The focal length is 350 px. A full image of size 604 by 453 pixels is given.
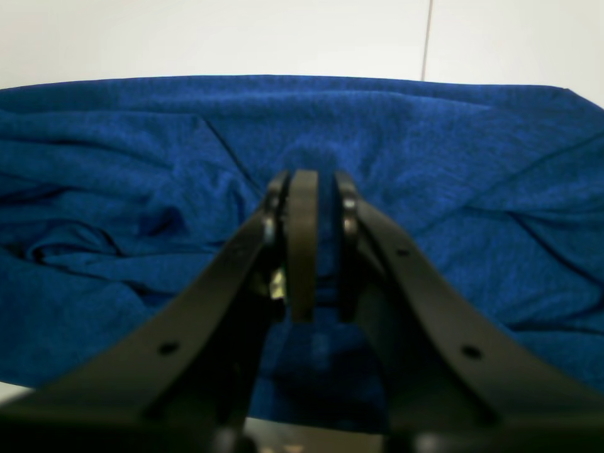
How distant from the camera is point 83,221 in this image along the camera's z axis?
0.571 ft

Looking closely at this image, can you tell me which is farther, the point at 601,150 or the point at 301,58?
the point at 301,58

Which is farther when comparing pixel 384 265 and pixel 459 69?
pixel 459 69

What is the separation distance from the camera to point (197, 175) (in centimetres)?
16.4

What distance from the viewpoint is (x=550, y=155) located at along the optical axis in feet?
0.450

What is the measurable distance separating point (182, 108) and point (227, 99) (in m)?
0.024

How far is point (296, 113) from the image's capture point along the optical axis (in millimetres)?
160

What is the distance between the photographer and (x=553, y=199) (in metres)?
0.136

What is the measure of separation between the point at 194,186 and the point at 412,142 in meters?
0.101

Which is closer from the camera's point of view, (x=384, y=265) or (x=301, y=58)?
(x=384, y=265)

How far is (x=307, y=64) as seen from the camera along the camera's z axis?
0.623 ft

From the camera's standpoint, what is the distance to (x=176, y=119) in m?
0.170

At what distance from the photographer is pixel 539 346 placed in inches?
5.22

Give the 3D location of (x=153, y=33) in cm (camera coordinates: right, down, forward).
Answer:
(-8.9, -11.6, 21.1)

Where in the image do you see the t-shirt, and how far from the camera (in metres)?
(481, 158), 0.142 metres

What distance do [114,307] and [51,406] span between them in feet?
0.438

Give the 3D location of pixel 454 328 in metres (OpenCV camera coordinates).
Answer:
(0.027, 0.018, 0.059)
